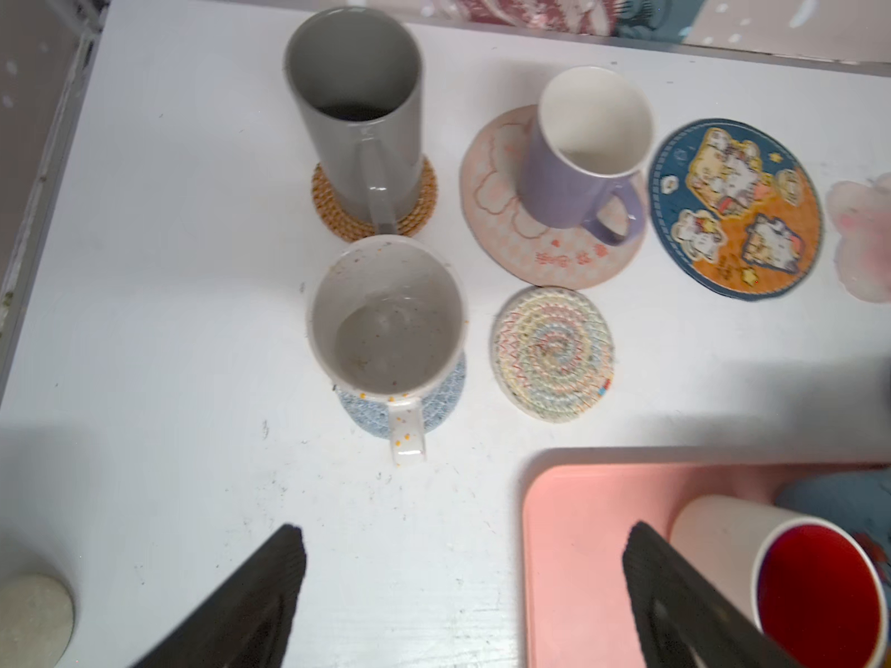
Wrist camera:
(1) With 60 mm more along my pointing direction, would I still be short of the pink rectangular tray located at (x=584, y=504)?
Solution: Yep
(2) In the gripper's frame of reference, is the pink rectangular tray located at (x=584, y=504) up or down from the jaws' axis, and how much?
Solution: You'd move 158 mm down.
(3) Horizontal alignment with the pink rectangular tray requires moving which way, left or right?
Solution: Easy: right.
